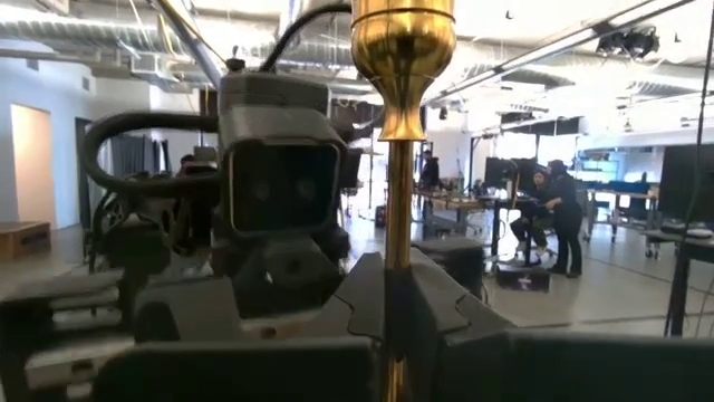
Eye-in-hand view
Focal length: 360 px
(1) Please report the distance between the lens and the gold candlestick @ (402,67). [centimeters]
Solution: Looks like 8.8 centimeters.
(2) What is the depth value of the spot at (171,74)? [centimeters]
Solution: About 511.8 centimeters.
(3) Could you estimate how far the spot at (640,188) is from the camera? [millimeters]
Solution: The depth is 4908 millimeters.
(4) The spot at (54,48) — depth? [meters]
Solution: Somewhere near 4.695 meters.
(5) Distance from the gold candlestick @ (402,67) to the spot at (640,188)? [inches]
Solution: Best guess: 244.5 inches.
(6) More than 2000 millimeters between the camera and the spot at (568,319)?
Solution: yes
